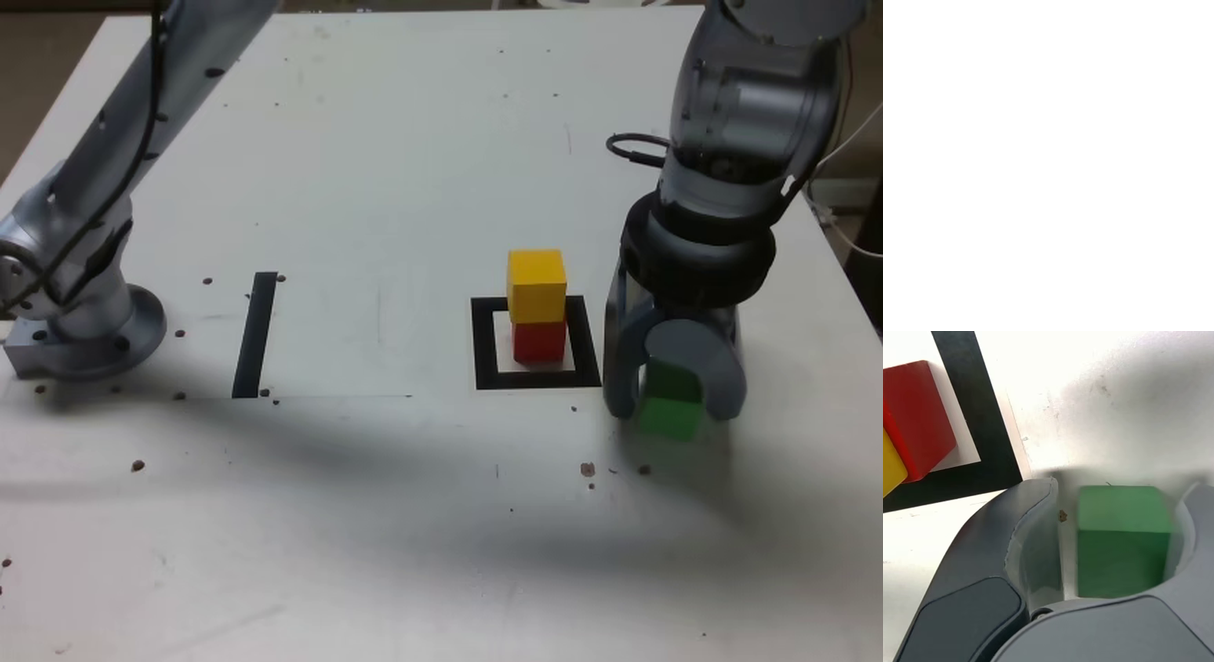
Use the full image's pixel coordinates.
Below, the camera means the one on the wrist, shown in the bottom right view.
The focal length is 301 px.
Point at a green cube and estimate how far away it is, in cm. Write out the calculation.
Location: (1122, 539)
Opposite edges: (1077, 540), (1168, 540)
Size in pixels = 1168 - 1077 = 91 px
True size ≈ 3.5 cm
Depth = focal length · true size / size in pixels = 301 · 3.5 / 91 = 11.6 cm
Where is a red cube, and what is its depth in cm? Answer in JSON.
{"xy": [909, 416], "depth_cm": 11.4}
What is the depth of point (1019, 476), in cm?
15.6
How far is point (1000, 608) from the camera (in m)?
0.068
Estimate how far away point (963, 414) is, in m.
0.142
